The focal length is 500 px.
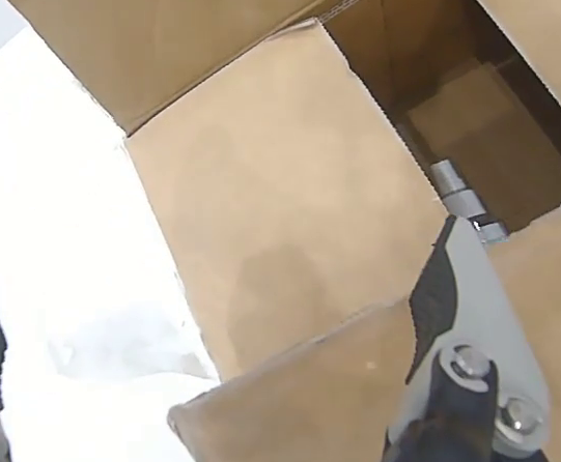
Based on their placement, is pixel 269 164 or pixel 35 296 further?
pixel 35 296

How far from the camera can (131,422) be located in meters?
0.41

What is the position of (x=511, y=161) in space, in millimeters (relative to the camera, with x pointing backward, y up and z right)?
(-357, 48, 154)

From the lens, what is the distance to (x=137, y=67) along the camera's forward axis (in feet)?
0.79

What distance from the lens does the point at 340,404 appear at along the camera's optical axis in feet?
0.54

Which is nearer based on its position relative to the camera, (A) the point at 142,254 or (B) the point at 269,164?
(B) the point at 269,164

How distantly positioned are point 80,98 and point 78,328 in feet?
0.75

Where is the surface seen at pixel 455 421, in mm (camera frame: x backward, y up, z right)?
(-80, -28, 26)

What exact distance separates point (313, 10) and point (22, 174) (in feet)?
1.21

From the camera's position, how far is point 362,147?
0.713 feet

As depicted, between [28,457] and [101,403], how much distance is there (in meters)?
0.09

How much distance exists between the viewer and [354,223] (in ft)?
0.70

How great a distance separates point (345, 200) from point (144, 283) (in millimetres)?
256

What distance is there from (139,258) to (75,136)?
0.486 ft

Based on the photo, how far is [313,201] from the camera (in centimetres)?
22.2

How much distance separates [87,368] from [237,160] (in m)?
0.28

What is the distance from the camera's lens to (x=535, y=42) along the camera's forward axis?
0.24 meters

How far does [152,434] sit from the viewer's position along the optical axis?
40.0cm

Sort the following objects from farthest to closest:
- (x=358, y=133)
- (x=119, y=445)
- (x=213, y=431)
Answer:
1. (x=119, y=445)
2. (x=358, y=133)
3. (x=213, y=431)

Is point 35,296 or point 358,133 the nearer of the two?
point 358,133

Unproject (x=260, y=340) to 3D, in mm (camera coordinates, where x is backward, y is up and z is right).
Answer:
(-223, -48, -9)

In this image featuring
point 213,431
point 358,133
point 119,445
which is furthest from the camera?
point 119,445

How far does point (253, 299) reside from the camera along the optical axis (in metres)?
0.23
